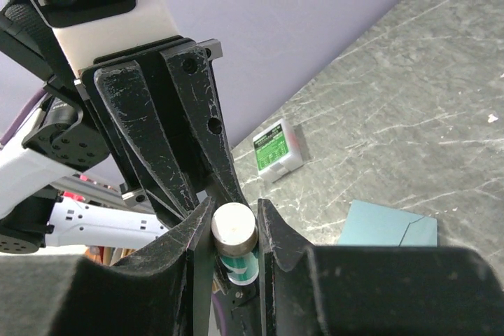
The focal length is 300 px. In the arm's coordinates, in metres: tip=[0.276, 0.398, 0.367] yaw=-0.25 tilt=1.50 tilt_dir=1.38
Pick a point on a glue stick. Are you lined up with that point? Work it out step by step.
Glue stick: pixel (234, 220)
Where the gripper would land, going straight down: (437, 306)
Gap right in the picture ≈ 0.014 m, ignoring height (the point only appears left of the landing spot because of the viewpoint)
Gap up in the picture ≈ -0.019 m, ignoring height (the point only appears above the landing spot because of the viewpoint)
Picture right, in the arm's axes = (cos(yaw), sin(yaw)) = (cos(-0.25), sin(-0.25)) = (0.969, -0.247)
Picture up, in the arm's axes = (-sin(yaw), cos(yaw)) = (0.247, 0.969)
Move = gap right × picture right + gap up × picture up = 0.014 × (0.969, -0.247) + (-0.019) × (0.247, 0.969) = (0.009, -0.022) m
New position = tip + move = (0.276, 0.398) + (0.009, -0.022) = (0.285, 0.376) m
Distance to move = √(0.009² + (-0.022)²) = 0.024 m
Lined up (within 0.02 m)? 0.024 ≥ 0.02, so no
